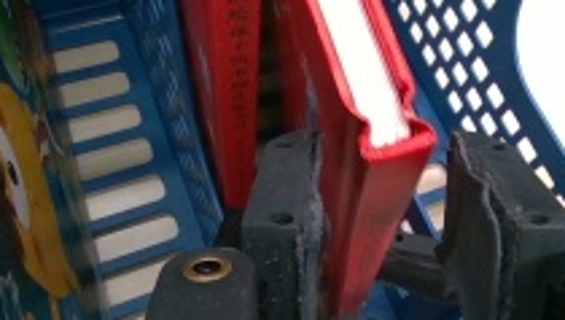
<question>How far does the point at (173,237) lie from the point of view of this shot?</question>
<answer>about 32.3 cm</answer>
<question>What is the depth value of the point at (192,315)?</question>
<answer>about 6.4 cm</answer>
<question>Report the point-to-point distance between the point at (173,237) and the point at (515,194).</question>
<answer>about 26.1 cm</answer>
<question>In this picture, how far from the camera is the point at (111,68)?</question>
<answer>about 36.3 cm</answer>
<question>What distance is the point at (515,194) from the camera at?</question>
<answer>about 8.1 cm</answer>
